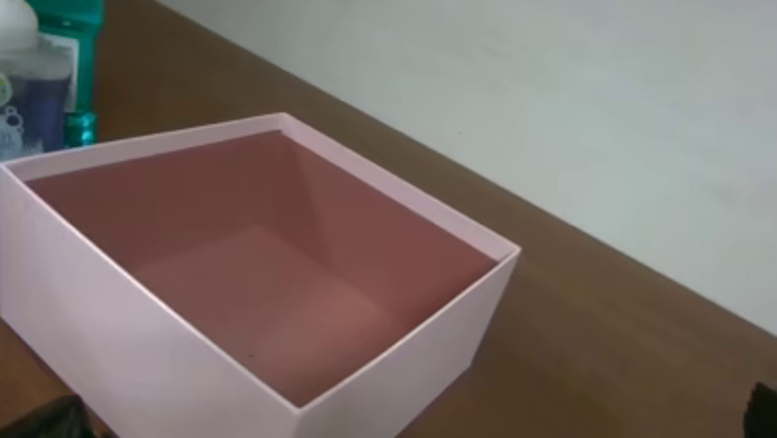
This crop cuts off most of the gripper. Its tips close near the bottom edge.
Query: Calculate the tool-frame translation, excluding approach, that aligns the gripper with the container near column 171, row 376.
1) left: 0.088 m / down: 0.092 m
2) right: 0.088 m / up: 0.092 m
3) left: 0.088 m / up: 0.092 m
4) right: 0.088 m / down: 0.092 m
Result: 1
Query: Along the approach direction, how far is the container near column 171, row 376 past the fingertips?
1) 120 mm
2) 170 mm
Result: 1
